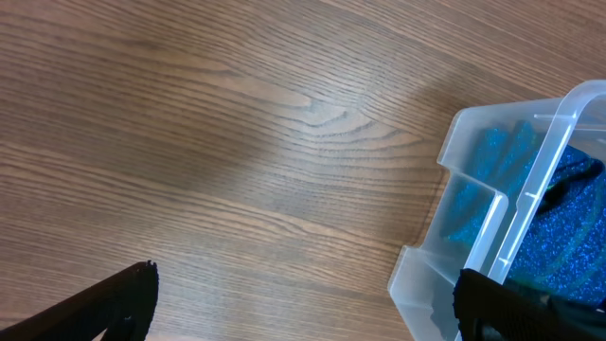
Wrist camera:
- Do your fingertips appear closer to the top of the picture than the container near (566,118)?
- No.
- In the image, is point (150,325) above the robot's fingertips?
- No.
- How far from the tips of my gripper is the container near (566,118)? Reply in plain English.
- Straight-line range from the fingertips to the container: 8.5 inches.
